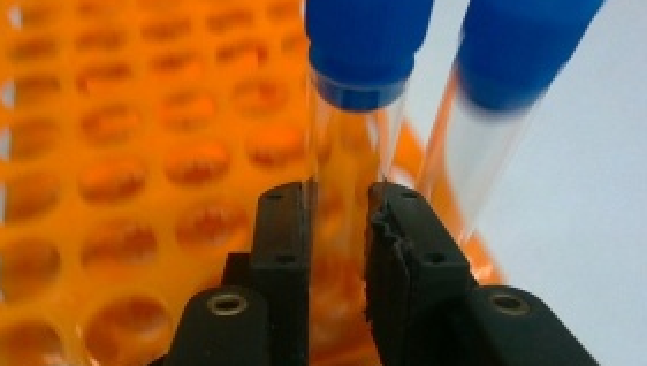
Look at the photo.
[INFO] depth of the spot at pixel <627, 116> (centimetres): 23.1
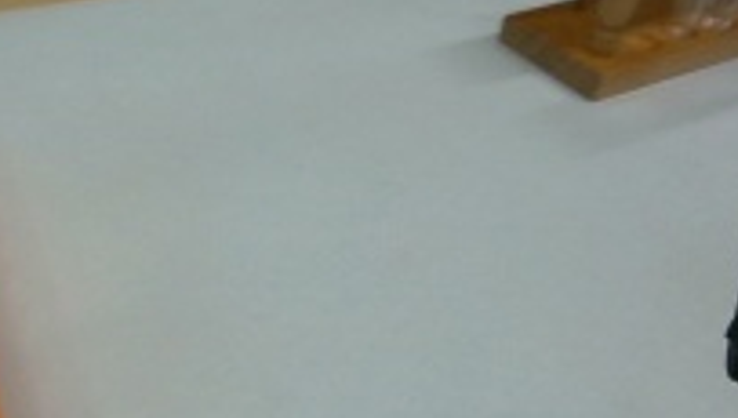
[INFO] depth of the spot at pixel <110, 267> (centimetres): 26.0
